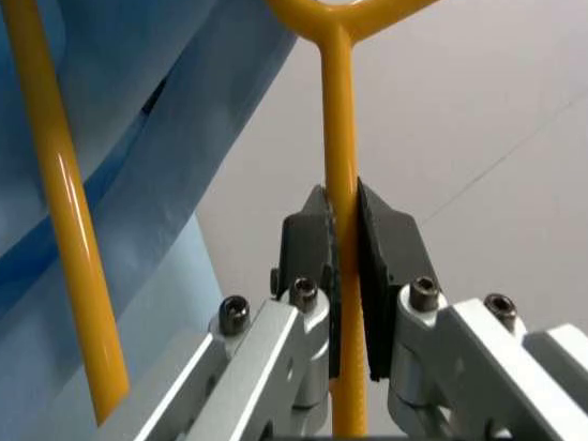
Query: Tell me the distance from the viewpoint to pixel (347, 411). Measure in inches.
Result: 4.8 inches
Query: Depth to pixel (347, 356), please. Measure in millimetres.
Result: 121 millimetres
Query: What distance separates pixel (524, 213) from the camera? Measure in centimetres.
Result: 61.7 centimetres
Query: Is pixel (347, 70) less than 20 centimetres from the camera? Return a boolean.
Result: True
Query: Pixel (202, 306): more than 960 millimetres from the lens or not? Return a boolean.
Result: False
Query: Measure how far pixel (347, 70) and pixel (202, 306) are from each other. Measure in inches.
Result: 20.9 inches
